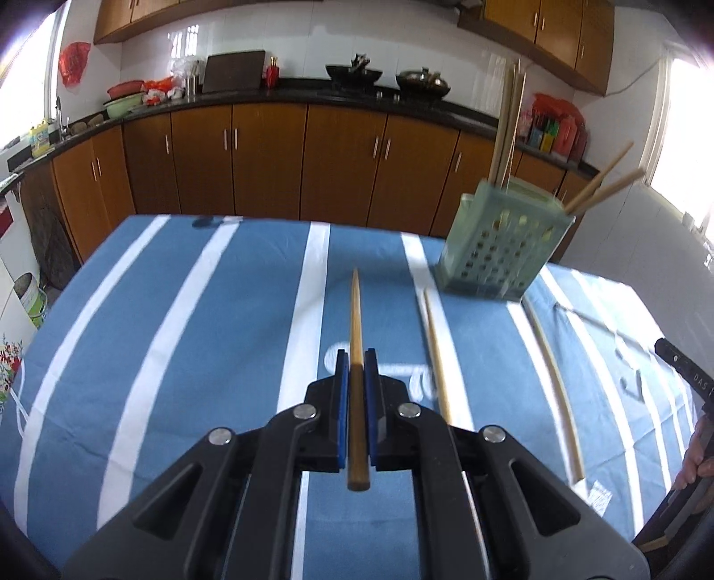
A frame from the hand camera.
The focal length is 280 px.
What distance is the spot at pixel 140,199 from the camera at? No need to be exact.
1.2 metres
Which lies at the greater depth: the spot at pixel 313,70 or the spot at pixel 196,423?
The spot at pixel 313,70
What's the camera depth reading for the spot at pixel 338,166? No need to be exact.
1.3 metres
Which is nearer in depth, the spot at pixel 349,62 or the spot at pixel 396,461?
The spot at pixel 396,461
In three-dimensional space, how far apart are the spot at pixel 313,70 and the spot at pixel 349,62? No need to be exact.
0.2 metres
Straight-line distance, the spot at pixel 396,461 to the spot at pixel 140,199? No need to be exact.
1.9 metres
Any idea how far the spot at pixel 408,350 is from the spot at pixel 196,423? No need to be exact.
0.2 metres
